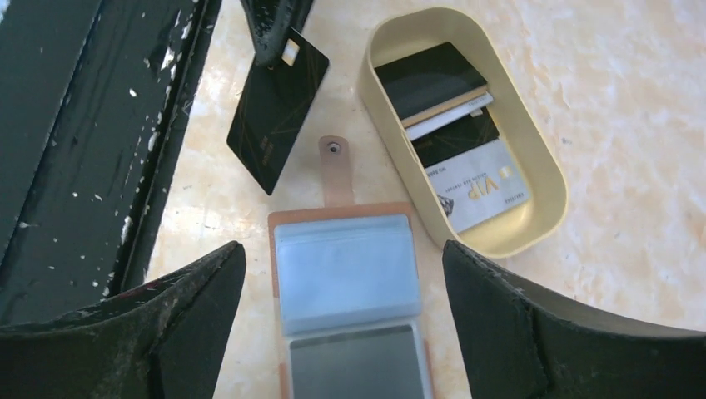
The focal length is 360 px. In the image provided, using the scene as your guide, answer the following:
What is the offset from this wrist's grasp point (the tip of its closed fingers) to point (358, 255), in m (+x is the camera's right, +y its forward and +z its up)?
(0.007, 0.099, -0.016)

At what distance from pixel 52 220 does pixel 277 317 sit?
0.157 metres

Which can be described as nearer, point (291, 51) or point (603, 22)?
point (291, 51)

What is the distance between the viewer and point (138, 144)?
0.818 feet

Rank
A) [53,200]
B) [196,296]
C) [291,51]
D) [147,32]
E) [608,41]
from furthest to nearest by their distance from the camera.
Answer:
[608,41] → [147,32] → [53,200] → [291,51] → [196,296]

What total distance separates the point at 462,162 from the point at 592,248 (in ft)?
0.447

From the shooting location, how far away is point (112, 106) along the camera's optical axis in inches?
9.86

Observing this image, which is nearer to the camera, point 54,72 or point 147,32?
point 54,72

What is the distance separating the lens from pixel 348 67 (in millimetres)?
293

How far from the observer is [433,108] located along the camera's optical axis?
26.8cm

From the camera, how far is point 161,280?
0.331ft

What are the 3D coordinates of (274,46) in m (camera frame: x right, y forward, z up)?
(-0.039, 0.178, 0.077)

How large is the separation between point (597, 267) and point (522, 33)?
8.68 inches

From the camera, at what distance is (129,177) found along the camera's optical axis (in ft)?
0.799

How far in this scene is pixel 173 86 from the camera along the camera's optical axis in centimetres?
26.3

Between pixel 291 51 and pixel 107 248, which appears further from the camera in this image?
pixel 107 248

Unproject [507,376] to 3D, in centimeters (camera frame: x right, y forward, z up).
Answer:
(3.9, 9.0, -4.4)

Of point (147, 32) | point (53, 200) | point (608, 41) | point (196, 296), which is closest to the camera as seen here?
point (196, 296)

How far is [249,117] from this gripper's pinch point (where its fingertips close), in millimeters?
102

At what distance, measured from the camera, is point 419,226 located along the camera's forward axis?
0.275 m

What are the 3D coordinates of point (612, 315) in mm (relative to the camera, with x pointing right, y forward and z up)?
(59, 81, -26)

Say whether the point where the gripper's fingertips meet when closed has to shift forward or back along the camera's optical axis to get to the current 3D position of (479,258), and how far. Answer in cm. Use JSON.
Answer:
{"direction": "back", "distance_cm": 2.4}

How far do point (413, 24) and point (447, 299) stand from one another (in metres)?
0.210

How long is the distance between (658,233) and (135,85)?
446 mm

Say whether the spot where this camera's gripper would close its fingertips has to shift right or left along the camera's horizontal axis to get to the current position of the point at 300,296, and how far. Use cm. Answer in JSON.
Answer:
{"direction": "left", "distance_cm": 3.0}

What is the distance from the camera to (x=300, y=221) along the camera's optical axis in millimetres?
255

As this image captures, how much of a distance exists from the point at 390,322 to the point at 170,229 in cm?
16.3
